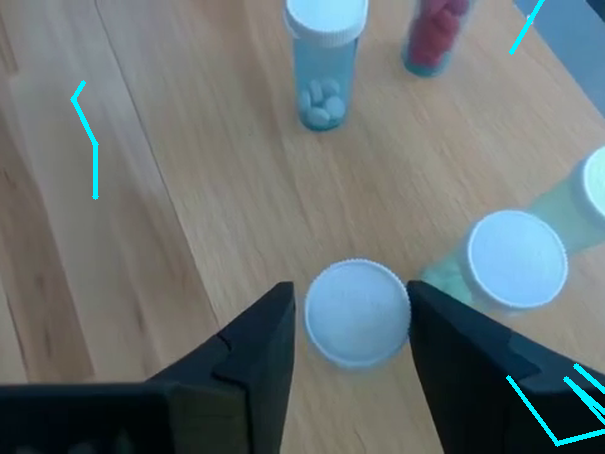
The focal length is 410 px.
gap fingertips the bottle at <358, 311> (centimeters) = 1.5
